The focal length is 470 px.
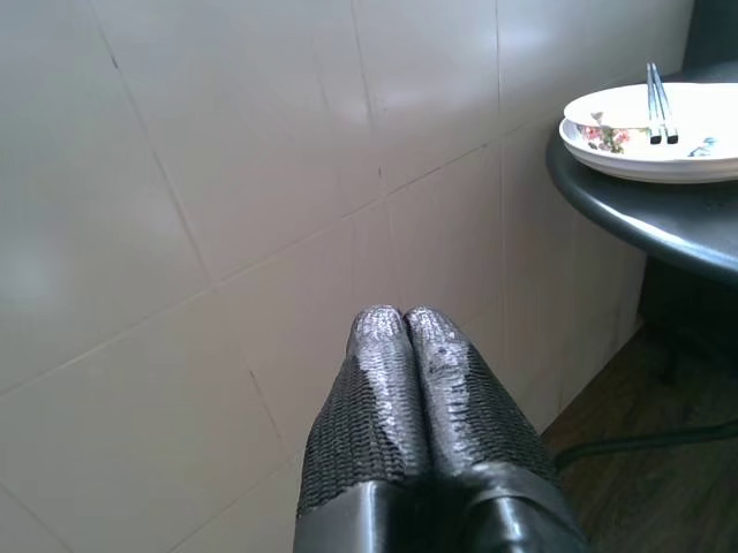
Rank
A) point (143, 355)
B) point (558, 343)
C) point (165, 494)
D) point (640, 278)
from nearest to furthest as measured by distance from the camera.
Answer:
1. point (143, 355)
2. point (165, 494)
3. point (558, 343)
4. point (640, 278)

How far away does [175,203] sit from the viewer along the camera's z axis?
330 millimetres

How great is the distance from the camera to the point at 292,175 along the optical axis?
15.13 inches

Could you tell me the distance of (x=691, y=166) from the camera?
353mm

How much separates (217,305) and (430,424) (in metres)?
0.34

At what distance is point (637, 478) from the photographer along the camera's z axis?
866 millimetres

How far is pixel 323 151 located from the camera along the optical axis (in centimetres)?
39.6

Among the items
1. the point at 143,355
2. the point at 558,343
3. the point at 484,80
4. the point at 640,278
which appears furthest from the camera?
the point at 640,278

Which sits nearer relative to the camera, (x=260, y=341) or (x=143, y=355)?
(x=143, y=355)

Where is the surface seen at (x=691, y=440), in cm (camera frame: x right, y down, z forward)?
(52.5, 26.3, 73.2)

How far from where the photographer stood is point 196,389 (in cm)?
39.4

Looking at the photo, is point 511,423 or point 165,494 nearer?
point 511,423

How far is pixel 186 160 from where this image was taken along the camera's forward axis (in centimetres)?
32.5

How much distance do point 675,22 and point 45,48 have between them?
3.067ft

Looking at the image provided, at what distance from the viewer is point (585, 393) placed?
1.03 m

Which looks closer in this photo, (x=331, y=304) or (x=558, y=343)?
(x=331, y=304)

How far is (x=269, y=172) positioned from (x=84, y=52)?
0.463 feet

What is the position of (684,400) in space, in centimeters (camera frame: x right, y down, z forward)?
(67.8, 26.1, 96.7)

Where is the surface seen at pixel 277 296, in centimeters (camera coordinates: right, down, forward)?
(-7.9, 1.7, 41.4)

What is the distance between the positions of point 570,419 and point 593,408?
0.06 metres

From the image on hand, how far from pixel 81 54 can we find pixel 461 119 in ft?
1.17

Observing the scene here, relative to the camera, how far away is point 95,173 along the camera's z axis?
29.2 centimetres

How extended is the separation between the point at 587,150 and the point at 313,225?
25.7 cm
